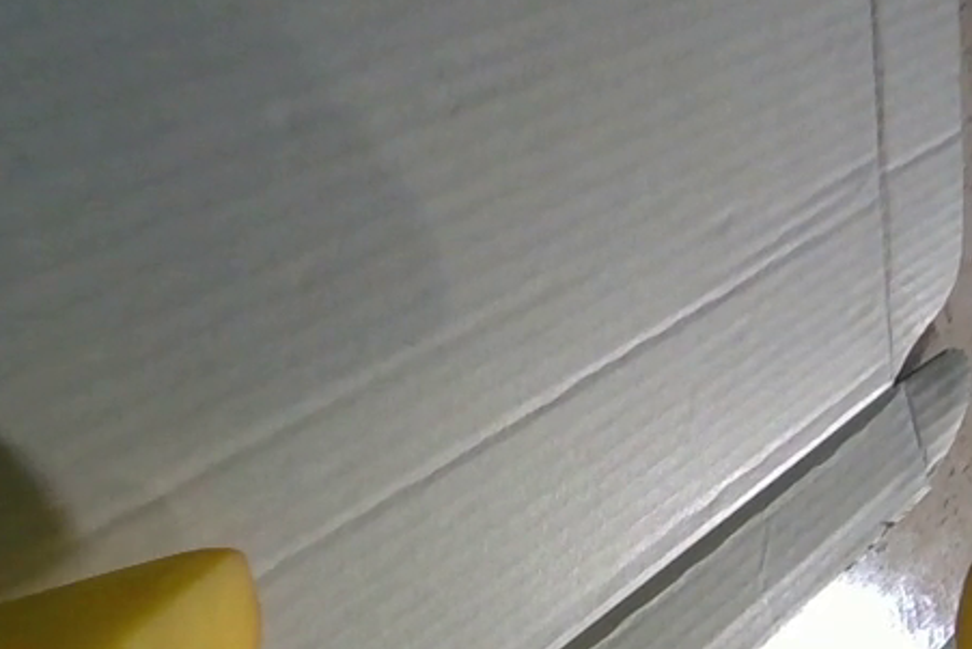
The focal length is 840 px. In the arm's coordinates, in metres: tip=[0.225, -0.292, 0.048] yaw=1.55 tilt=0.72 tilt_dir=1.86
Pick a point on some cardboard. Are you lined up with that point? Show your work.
Cardboard: at (436, 173)
Where the gripper would land, going straight down: (445, 481)
Gap right in the image ~ 0.001 m
Gap up in the image ~ 0.043 m
Image right, in the arm's axes = (cos(yaw), sin(yaw)) = (cos(1.55), sin(1.55)) = (0.021, 1.000)
Image up, in the arm's axes = (-sin(yaw), cos(yaw)) = (-1.000, 0.021)
Move = gap right * image right + gap up * image up = 0.001 * (0.021, 1.000) + 0.043 * (-1.000, 0.021) = (-0.043, 0.002) m
Target = tip + move = (0.225, -0.292) + (-0.043, 0.002) = (0.182, -0.290) m
Distance to move = sqrt((-0.043)**2 + 0.002**2) = 0.043 m
Lined up (within 0.02 m)? 0.043 >= 0.02, so no
